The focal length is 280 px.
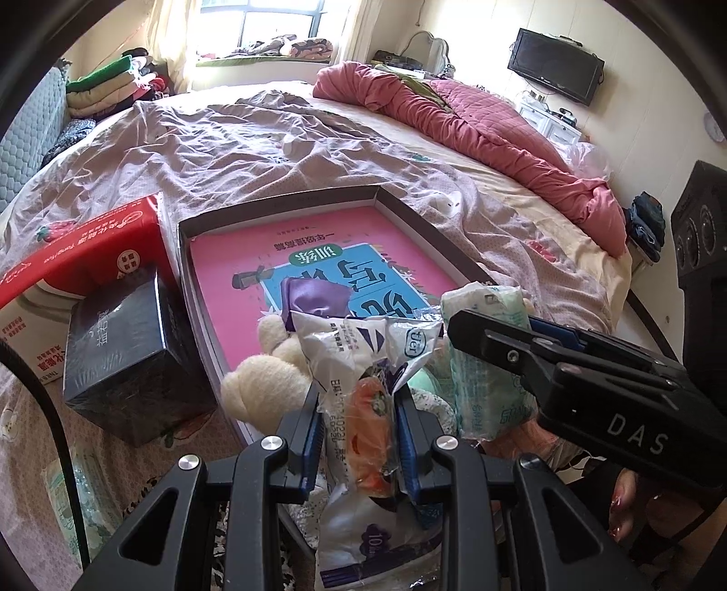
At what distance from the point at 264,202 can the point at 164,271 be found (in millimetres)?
131

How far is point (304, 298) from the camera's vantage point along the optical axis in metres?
0.154

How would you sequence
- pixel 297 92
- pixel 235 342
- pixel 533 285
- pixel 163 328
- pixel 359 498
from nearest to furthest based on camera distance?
1. pixel 359 498
2. pixel 163 328
3. pixel 235 342
4. pixel 533 285
5. pixel 297 92

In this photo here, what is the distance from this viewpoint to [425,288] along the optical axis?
9.73 inches

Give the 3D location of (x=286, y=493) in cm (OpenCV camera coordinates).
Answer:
(-2.1, 4.9, 6.5)

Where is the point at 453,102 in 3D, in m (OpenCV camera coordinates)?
(0.343, -0.801, 0.764)

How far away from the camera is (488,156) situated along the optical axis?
618mm

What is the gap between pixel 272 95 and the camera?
0.547 meters

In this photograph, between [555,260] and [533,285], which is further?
[555,260]

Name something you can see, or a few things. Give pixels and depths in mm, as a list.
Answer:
- crinkly snack bag [364, 364]: 96 mm

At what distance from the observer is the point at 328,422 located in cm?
9.0

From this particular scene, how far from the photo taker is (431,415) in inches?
3.64

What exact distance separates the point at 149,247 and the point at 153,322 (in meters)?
0.058

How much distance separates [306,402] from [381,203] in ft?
0.895

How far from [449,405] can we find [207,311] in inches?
6.72

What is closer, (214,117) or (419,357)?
(419,357)

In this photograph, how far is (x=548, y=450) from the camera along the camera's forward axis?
0.132 meters

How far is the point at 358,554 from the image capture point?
0.072 metres
